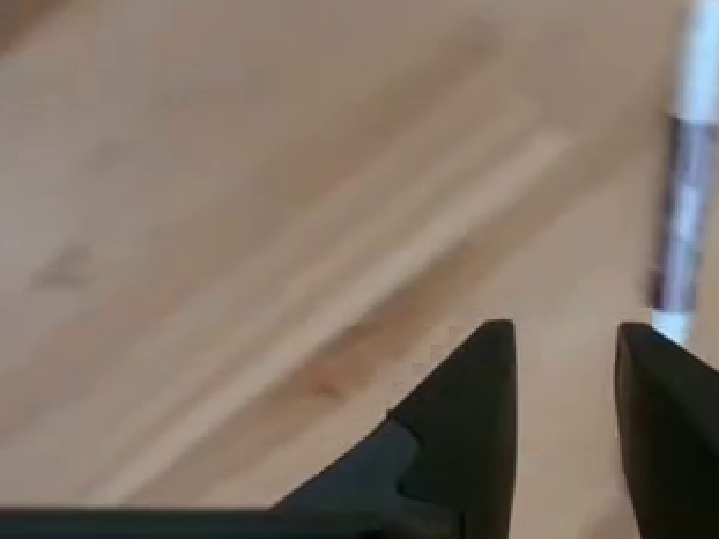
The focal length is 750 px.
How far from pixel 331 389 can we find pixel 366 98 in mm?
72

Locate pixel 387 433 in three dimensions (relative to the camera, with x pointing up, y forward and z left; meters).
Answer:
(-0.015, 0.071, -0.003)

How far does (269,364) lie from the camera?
0.187m

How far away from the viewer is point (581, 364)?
194mm

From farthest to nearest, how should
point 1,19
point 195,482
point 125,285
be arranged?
point 195,482 → point 125,285 → point 1,19

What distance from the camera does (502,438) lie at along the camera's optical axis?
0.073 metres

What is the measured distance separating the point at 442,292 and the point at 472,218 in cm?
2.0

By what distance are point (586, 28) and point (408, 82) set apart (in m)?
0.042

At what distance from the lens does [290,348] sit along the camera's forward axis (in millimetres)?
186

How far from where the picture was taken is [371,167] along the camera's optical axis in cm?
16.9

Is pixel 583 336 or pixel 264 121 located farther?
pixel 583 336

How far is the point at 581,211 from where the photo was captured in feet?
0.579

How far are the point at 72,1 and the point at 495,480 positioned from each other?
12.8 cm

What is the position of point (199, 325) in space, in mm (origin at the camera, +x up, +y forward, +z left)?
(-12, 182, 35)

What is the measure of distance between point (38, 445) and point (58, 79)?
85mm

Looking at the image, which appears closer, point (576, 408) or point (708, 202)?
point (708, 202)

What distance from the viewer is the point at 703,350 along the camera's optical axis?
0.195 meters

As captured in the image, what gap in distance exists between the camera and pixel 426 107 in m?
0.165

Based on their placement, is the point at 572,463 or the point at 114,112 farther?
the point at 572,463

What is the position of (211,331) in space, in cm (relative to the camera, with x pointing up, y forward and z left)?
(-1.4, 18.3, 3.3)

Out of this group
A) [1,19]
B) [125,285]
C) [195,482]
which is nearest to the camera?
[1,19]

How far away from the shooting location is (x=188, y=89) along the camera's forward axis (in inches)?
6.32

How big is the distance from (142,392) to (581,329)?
0.352 ft
